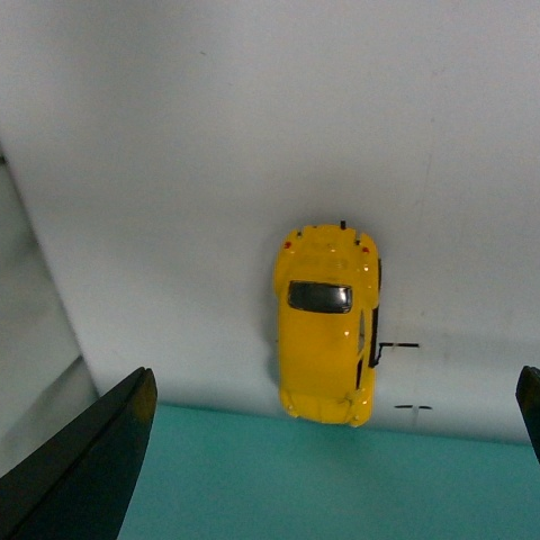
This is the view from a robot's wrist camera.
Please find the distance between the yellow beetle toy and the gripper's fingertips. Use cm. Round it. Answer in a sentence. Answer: The fingertips are 8 centimeters from the yellow beetle toy.
